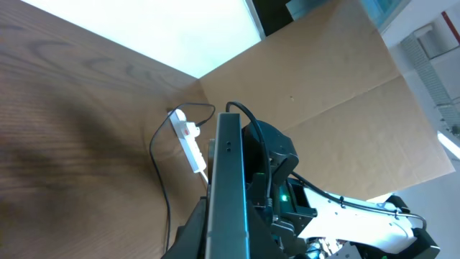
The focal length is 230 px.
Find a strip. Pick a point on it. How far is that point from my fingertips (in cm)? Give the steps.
Where the fingertips would meet: at (229, 212), depth: about 9.5 cm
Strip: at (188, 140), depth: about 72.0 cm
Ahead = object depth - fingertip depth = 72.0 - 9.5 = 62.5 cm
Right of the fingertips: about -13.3 cm
Down from the fingertips: about 0.0 cm
Distance = sqrt(ahead^2 + right^2 + down^2) = sqrt(62.5^2 + (-13.3)^2 + 0.0^2) = 63.9 cm
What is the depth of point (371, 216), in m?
0.331
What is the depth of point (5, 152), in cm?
29.3
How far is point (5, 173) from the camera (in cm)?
28.4
